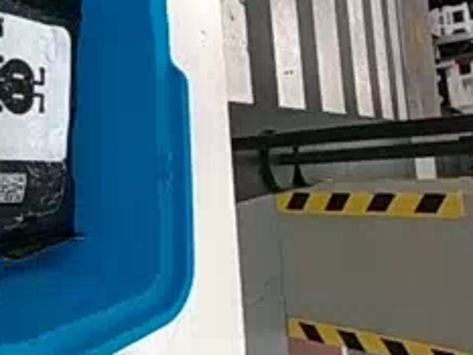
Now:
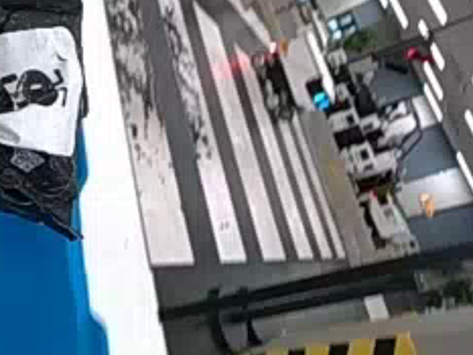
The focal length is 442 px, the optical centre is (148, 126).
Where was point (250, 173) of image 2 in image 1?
[325, 22]
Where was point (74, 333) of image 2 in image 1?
[154, 77]
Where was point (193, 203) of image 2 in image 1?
[260, 45]
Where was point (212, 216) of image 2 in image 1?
[277, 59]
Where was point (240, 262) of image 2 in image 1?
[298, 108]
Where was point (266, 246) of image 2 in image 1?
[328, 97]
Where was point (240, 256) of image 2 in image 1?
[299, 103]
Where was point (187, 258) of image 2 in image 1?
[247, 98]
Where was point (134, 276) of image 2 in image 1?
[209, 68]
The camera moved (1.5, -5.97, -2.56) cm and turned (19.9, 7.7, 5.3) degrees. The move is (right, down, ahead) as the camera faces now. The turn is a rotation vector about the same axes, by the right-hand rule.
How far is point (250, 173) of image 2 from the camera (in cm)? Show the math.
In image 1: (325, 22)
Lens distortion: small
Corrected for the turn = (325, 22) rotated by (-19.9, -7.7, -5.3) degrees = (253, 166)
Disparity in y = 166 - 173 = -7 px, too small to triangulate
Estimated depth ≈ 329.0 cm
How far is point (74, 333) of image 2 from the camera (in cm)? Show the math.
In image 1: (154, 77)
Lens distortion: small
Corrected for the turn = (154, 77) rotated by (-19.9, -7.7, -5.3) degrees = (96, 235)
Disparity in y = 235 - 333 = -98 px
Pixels from centre = 235 - 126 = 109 px
Depth = (focal length * move down - pixels from centre * move ahead) / disparity = (442 * (-5.97) - 109 * (-2.56)) / (-98) = (-2638.74 - (-279.04)) / (-98) = -2359.7 / (-98) = 24.1 cm
